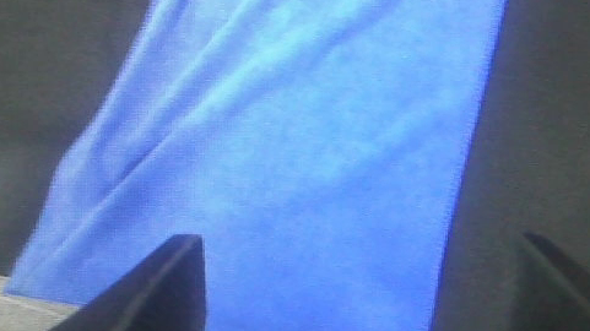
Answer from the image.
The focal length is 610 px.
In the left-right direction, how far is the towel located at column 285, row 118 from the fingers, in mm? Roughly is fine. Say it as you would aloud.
Left by forty-six millimetres
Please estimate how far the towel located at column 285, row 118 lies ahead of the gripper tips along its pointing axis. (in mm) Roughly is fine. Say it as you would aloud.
Three hundred fifty millimetres
